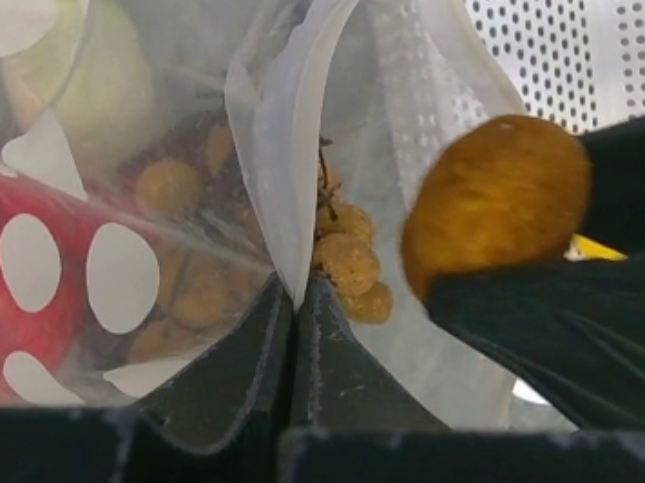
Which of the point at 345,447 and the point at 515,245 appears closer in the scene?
the point at 345,447

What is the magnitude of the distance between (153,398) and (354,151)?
1.122 ft

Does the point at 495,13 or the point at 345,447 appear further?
the point at 495,13

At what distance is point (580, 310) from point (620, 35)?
1.274ft

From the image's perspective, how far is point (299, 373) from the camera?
97 mm

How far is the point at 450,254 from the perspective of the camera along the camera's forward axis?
192 millimetres

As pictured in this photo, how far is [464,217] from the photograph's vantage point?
0.625 feet

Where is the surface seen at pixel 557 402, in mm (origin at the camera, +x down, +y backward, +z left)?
(43, -189, -62)

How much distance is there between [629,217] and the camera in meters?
0.232

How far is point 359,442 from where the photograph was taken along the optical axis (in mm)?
33

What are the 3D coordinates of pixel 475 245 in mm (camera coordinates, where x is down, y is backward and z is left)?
(1, -189, -41)

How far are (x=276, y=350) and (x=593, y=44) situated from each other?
0.469 meters

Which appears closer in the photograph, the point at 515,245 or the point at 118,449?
the point at 118,449

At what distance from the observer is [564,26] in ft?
1.583

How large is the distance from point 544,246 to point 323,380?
117 mm

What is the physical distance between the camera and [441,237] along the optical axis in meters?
0.194

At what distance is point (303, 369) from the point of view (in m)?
0.097
